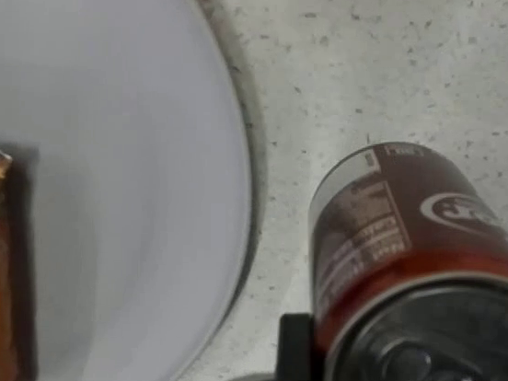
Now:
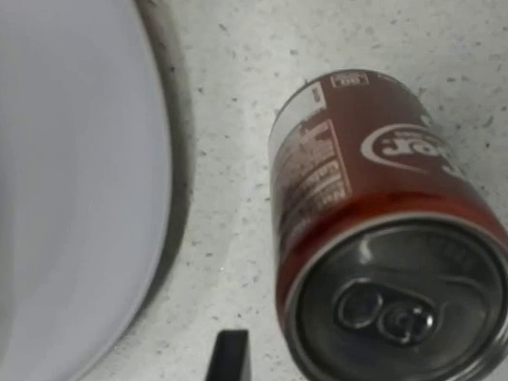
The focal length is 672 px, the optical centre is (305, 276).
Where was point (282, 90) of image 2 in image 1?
[345, 144]
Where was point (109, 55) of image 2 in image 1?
[201, 116]
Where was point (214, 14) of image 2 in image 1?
[291, 79]
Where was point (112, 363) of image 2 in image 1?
out of view
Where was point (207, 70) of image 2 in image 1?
[281, 127]
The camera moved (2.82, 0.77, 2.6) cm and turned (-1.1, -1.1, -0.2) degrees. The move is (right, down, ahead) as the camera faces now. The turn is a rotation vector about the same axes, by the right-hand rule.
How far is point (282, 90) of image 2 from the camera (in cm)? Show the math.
Match in image 1: (345, 144)
Lens distortion: small
Without the rotation = (345, 144) rotated by (1.1, 1.1, 0.2) degrees = (359, 131)
Parallax in x = 359 - 282 = 77 px
Pixels from centre = 359 - 305 = 54 px
Depth = (focal length * move right - pixels from centre * move ahead) / parallax = (672 * 2.82 - 54 * 2.6) / 77 = (1895.04 - 140.4) / 77 = 1754.64 / 77 = 22.8 cm
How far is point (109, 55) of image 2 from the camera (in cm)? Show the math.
Match in image 1: (201, 116)
Lens distortion: small
Without the rotation = (201, 116) rotated by (1.1, 1.1, 0.2) degrees = (214, 102)
Parallax in x = 214 - 109 = 105 px
Pixels from centre = 214 - 305 = -91 px
Depth = (focal length * move right - pixels from centre * move ahead) / parallax = (672 * 2.82 - (-91) * 2.6) / 105 = (1895.04 - (-236.6)) / 105 = 2131.64 / 105 = 20.3 cm
